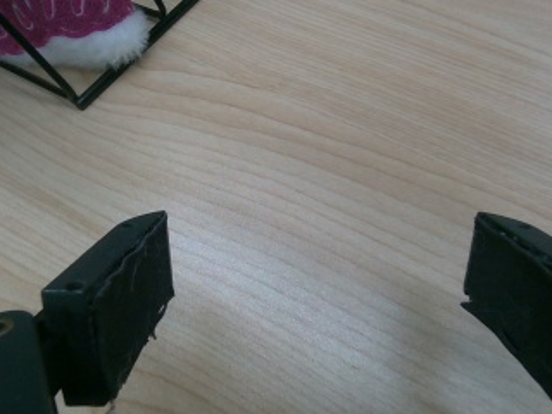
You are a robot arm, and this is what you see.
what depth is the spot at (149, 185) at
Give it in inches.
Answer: 5.7 in
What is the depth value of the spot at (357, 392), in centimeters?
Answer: 10.8 cm
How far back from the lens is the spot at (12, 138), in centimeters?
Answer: 16.0 cm
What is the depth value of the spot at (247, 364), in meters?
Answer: 0.113 m
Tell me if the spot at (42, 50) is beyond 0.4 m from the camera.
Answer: No
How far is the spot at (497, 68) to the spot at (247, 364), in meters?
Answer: 0.164 m
